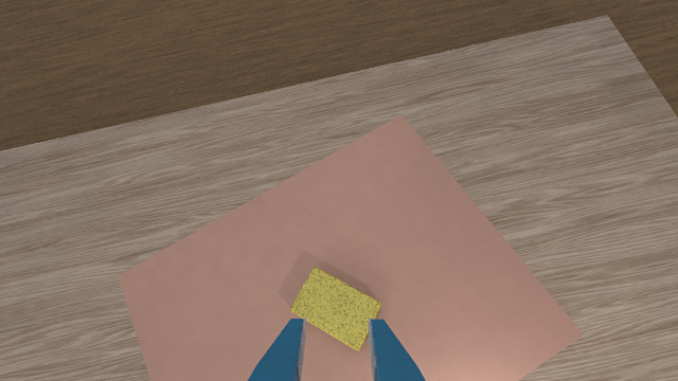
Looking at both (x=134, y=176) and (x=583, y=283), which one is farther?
(x=134, y=176)

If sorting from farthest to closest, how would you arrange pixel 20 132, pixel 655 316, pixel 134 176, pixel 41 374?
pixel 20 132 > pixel 134 176 > pixel 41 374 > pixel 655 316

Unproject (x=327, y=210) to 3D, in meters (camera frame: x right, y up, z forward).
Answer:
(-0.016, -0.028, 0.548)

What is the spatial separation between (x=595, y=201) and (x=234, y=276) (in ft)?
1.656

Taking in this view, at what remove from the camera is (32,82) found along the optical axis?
1.570 metres

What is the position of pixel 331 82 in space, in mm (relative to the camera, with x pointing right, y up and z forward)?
(-14, 185, 642)

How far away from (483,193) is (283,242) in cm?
29.2

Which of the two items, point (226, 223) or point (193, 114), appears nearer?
point (226, 223)

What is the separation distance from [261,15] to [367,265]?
1413 mm

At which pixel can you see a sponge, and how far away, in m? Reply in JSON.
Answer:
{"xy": [336, 308], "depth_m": 0.452}

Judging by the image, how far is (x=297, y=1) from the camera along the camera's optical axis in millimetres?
1597

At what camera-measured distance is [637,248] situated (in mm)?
483

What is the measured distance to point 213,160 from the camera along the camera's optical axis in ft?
1.980

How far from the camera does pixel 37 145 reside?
653 millimetres

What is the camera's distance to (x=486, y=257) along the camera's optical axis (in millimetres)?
497

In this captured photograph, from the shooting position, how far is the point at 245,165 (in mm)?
593

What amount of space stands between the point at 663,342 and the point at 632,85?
373 millimetres

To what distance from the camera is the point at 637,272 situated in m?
0.472
